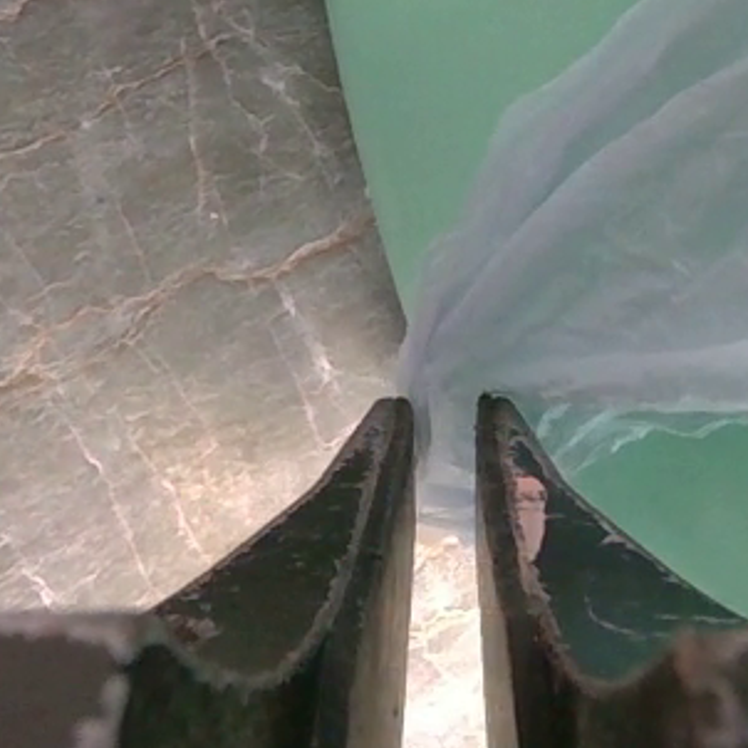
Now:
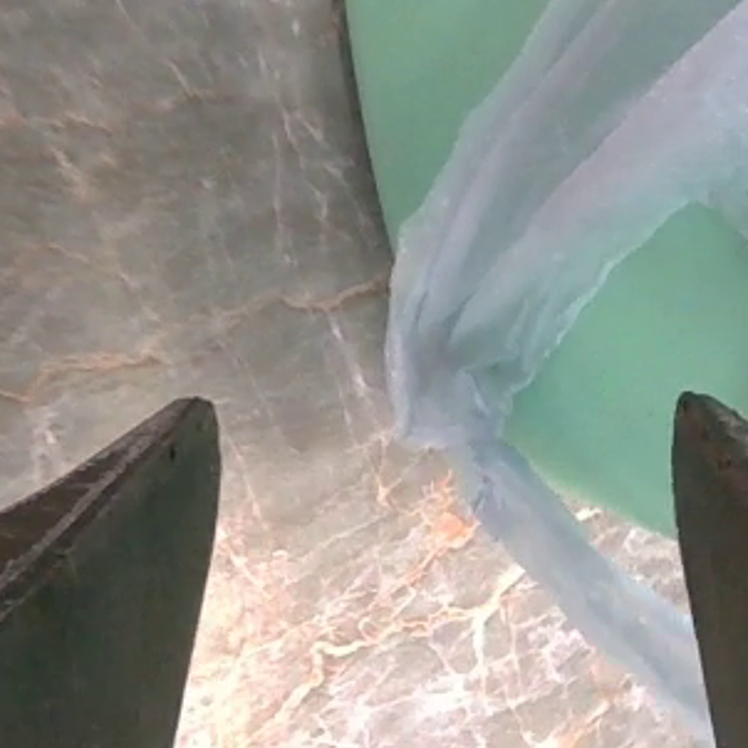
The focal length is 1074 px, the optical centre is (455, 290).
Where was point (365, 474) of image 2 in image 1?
hidden
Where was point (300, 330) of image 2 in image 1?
[238, 309]
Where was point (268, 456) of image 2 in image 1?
[204, 476]
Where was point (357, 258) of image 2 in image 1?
[315, 203]
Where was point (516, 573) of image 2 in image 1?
hidden
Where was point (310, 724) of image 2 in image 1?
out of view
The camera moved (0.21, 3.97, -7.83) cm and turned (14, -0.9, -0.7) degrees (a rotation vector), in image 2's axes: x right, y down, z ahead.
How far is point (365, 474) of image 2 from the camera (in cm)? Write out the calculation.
Match in image 1: hidden, so can't triangulate
Depth by eye ≈ 27.6 cm
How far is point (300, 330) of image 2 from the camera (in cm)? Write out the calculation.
Match in image 1: (238, 309)
Lens distortion: small
Corrected for the turn = (238, 309) rotated by (-14, 0.9, 0.7) degrees = (246, 575)
Disparity in y = 575 - 330 = 245 px
Pixels from centre = 575 - 290 = 285 px
Depth = (focal length × move down - pixels from centre × move ahead) / disparity = (1074 × 3.97 - 285 × (-7.83)) / 245 = (4263.78 - (-2231.55)) / 245 = 6495.33 / 245 = 26.5 cm
